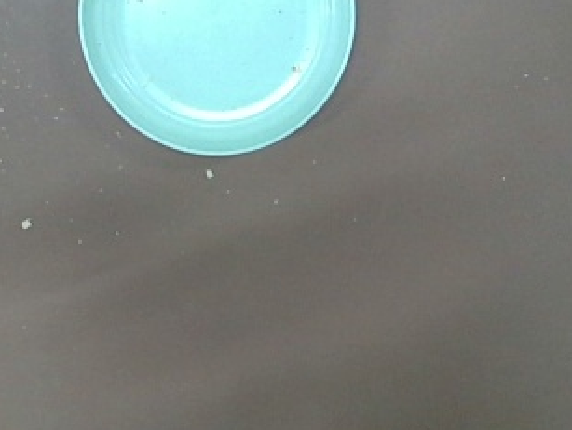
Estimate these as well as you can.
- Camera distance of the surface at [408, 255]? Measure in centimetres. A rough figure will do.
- About 60 centimetres.
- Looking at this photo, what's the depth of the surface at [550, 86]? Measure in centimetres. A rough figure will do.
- About 57 centimetres.
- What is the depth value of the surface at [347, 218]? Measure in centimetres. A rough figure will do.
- About 59 centimetres.
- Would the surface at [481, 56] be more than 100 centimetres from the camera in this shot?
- No.
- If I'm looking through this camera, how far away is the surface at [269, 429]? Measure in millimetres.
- About 637 millimetres.
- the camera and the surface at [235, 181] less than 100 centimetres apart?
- Yes.
